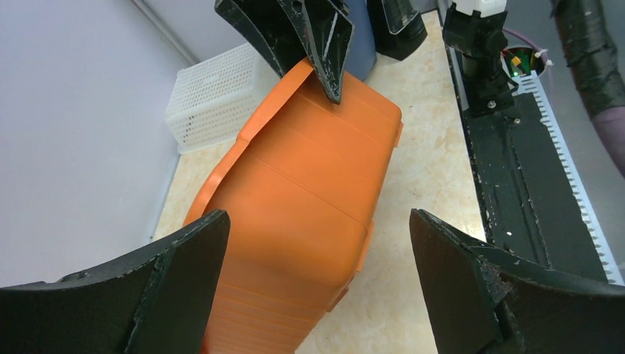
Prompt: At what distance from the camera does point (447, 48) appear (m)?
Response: Roughly 0.683 meters.

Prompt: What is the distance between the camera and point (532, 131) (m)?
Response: Estimated at 0.508 meters.

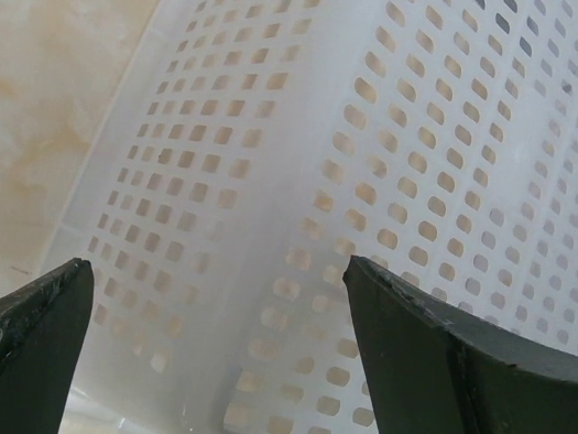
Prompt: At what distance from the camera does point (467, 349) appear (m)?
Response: Roughly 0.082 meters.

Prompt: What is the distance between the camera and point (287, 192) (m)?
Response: Estimated at 0.138 meters.

